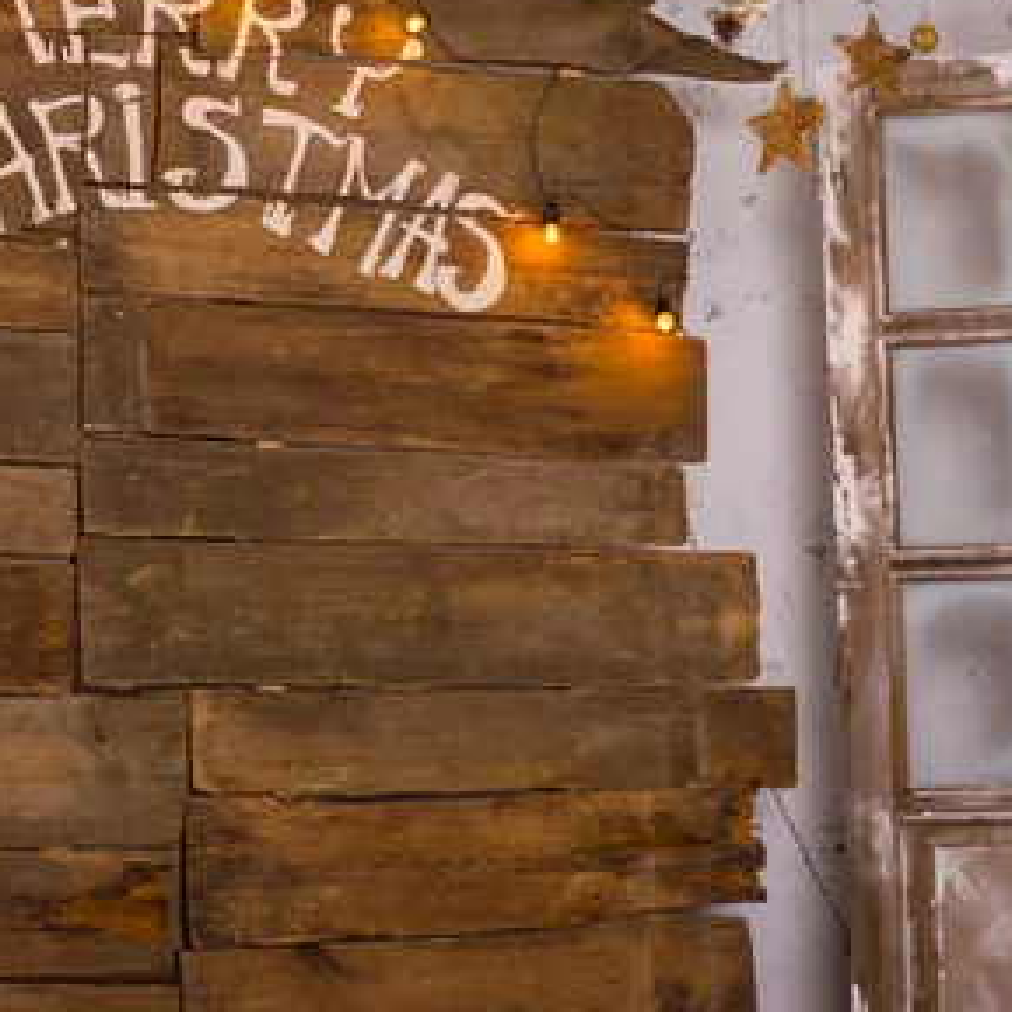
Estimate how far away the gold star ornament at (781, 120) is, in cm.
494.1
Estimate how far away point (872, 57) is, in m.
4.93
